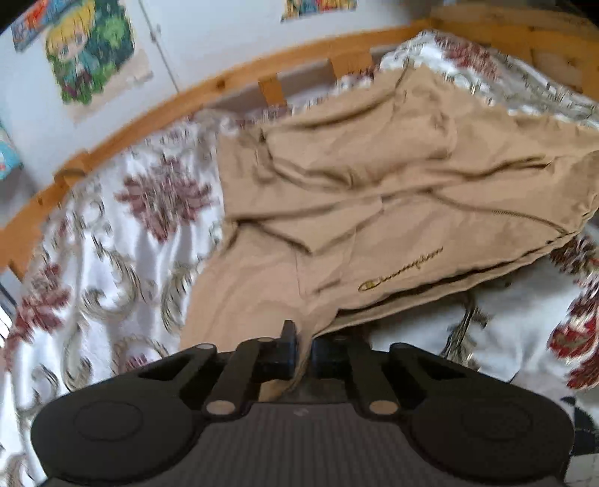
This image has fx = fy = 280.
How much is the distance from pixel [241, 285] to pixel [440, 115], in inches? 15.0 inches
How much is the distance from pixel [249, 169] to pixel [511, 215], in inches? 14.6 inches
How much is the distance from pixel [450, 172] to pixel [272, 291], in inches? 10.2 inches
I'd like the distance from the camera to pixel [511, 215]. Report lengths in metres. 0.220 metres
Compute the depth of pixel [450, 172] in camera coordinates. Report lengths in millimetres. 302 millimetres
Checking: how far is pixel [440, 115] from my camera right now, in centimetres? 35.2 centimetres
